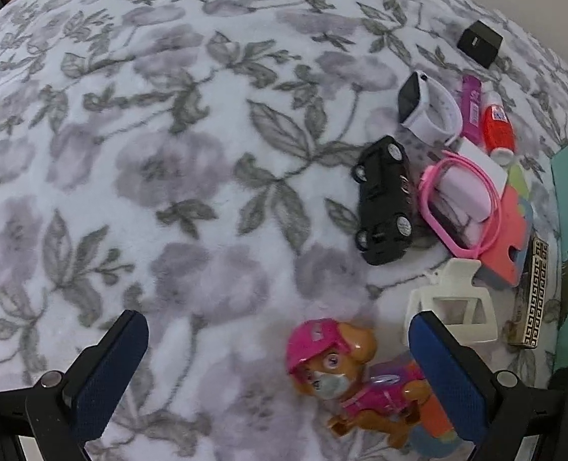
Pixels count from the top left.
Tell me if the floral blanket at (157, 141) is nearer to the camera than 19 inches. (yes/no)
yes
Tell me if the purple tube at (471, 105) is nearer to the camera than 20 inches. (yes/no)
yes
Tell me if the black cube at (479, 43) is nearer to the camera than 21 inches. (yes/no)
yes
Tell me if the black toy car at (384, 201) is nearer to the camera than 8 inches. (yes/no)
yes
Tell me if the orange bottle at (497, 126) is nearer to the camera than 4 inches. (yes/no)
no
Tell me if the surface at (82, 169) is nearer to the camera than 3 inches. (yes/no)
no
